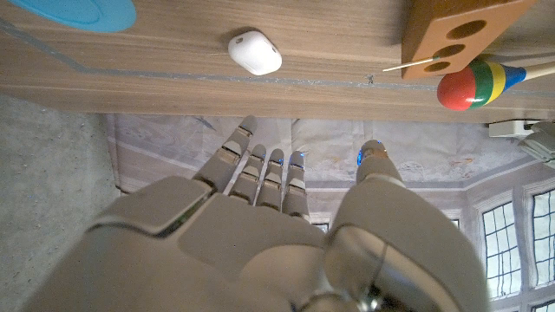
> Say the depth of the spot at (120,95).
368 millimeters
> how far is it the spot at (70,207) to the spot at (250,48)
623 millimeters
> How far does the spot at (70,207) lie from the point of view of this shot?
492 millimeters
> How far is it from the spot at (89,185) over to the spot at (447,12)?
789 millimeters
> what is the distance from camera to the spot at (89,185) minus the distance to the spot at (180,70)
274 millimeters
> The spot at (180,70) and the spot at (252,93): distance?
129 millimeters
> Along the viewing direction, how far away is the spot at (250,48)?
194 millimeters
> which one is more distant the spot at (252,93) or the spot at (447,12)
The spot at (252,93)
